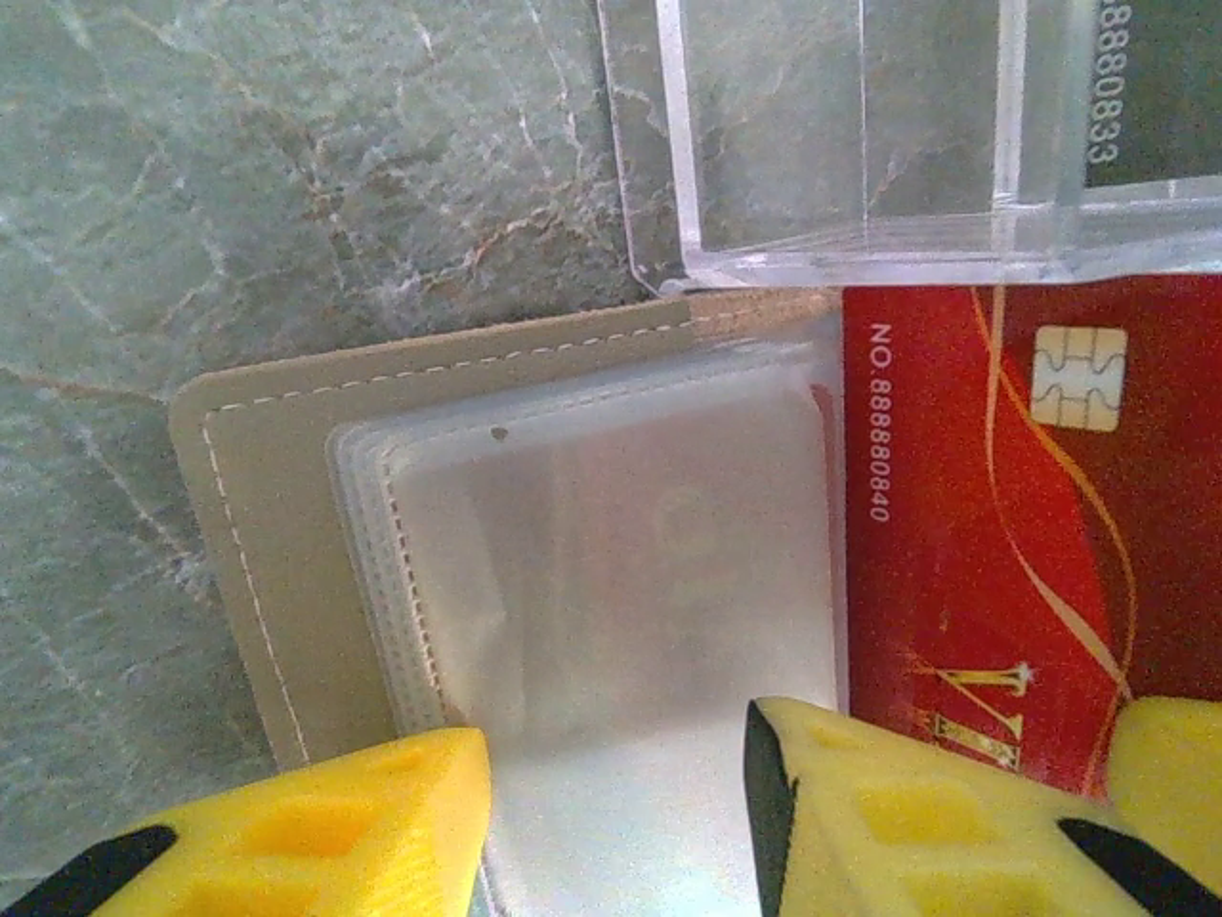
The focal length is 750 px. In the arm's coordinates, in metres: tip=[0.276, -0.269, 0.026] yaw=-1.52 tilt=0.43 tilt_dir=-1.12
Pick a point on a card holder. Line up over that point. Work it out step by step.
Card holder: pixel (260, 575)
Going straight down, the gripper lands at: (593, 711)
Offset right in the picture ≈ -0.038 m
Offset up in the picture ≈ 0.022 m
Picture right, in the arm's axes = (cos(yaw), sin(yaw)) = (cos(-1.52), sin(-1.52)) = (0.051, -0.999)
Picture up, in the arm's axes = (-sin(yaw), cos(yaw)) = (0.999, 0.051)
Move = offset right × picture right + offset up × picture up = -0.038 × (0.051, -0.999) + 0.022 × (0.999, 0.051) = (0.020, 0.039) m
Goal = tip + move = (0.276, -0.269) + (0.020, 0.039) = (0.296, -0.230) m
Distance to move = √(0.020² + 0.039²) = 0.044 m
Lined up before the move (within 0.02 m)? 0.044 ≥ 0.02, so no
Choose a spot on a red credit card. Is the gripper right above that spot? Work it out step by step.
Red credit card: pixel (993, 553)
Going straight down, the gripper lands at: (593, 711)
Offset right in the picture ≈ 0.045 m
Offset up in the picture ≈ 0.023 m
Picture right, in the arm's axes = (cos(yaw), sin(yaw)) = (cos(-1.52), sin(-1.52)) = (0.051, -0.999)
Picture up, in the arm's axes = (-sin(yaw), cos(yaw)) = (0.999, 0.051)
Move = offset right × picture right + offset up × picture up = 0.045 × (0.051, -0.999) + 0.023 × (0.999, 0.051) = (0.025, -0.044) m
Goal = tip + move = (0.276, -0.269) + (0.025, -0.044) = (0.301, -0.313) m
Distance to move = √(0.025² + (-0.044)²) = 0.051 m
Lined up (within 0.02 m)? 0.051 ≥ 0.02, so no
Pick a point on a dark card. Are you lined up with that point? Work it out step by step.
Dark card: pixel (1158, 86)
Going straight down, the gripper lands at: (593, 711)
Offset right in the picture ≈ 0.059 m
Offset up in the picture ≈ 0.074 m
Picture right, in the arm's axes = (cos(yaw), sin(yaw)) = (cos(-1.52), sin(-1.52)) = (0.051, -0.999)
Picture up, in the arm's axes = (-sin(yaw), cos(yaw)) = (0.999, 0.051)
Move = offset right × picture right + offset up × picture up = 0.059 × (0.051, -0.999) + 0.074 × (0.999, 0.051) = (0.077, -0.055) m
Goal = tip + move = (0.276, -0.269) + (0.077, -0.055) = (0.353, -0.324) m
Distance to move = √(0.077² + (-0.055)²) = 0.095 m
Lined up (within 0.02 m)? 0.095 ≥ 0.02, so no
